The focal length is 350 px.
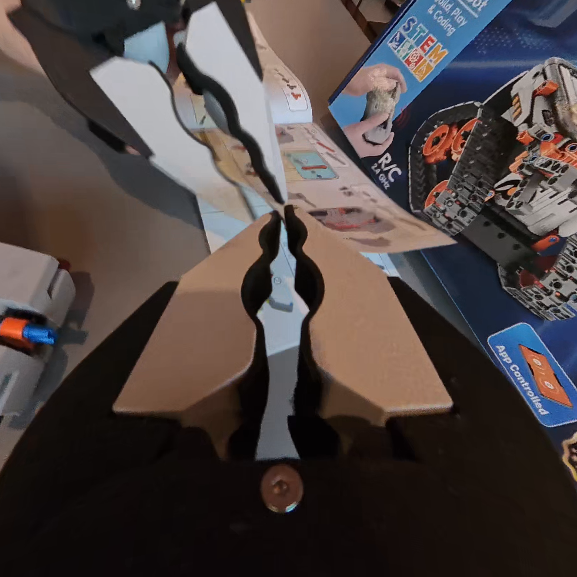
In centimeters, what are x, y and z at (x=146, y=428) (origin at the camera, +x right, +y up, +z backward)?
(-2.5, -2.4, -6.6)

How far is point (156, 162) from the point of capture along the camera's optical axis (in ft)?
0.517

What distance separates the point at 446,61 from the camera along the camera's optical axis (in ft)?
0.706

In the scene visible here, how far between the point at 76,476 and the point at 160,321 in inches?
1.31

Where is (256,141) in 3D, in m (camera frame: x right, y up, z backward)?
(-0.016, 0.078, -0.173)

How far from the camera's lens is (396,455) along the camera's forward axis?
0.208 ft

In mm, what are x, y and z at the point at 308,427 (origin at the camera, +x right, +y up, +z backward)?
(11, -72, -201)

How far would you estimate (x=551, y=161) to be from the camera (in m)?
0.184

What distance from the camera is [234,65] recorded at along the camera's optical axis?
0.158 metres

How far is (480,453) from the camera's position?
62 millimetres

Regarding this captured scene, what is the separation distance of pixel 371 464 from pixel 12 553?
1.99 inches

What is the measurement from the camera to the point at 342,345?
0.079 meters

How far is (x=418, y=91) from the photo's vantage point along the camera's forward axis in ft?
0.755

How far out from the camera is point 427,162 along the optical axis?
23.2cm

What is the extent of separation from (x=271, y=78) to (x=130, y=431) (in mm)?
322
